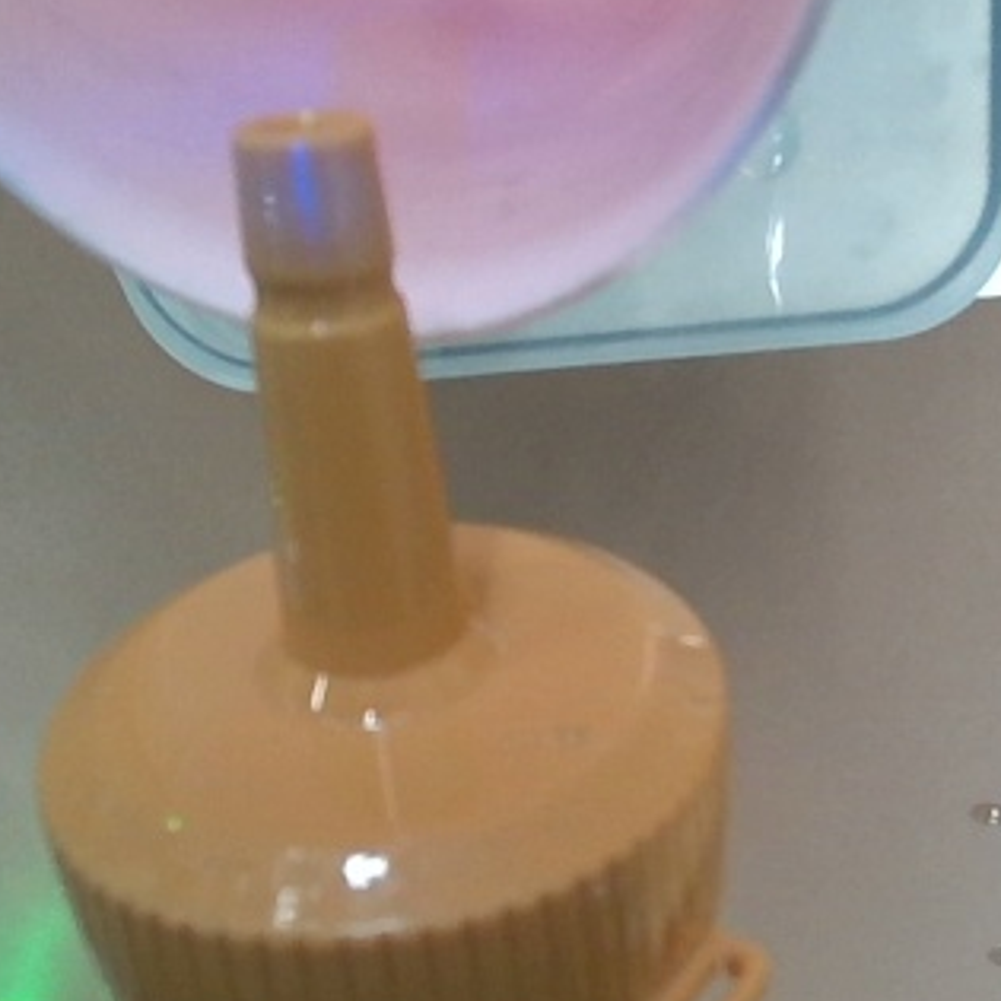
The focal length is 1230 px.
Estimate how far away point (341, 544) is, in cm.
7.9
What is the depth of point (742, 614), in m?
0.288
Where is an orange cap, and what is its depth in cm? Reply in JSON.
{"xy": [386, 792], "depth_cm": 7.6}
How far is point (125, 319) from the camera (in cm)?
26.4
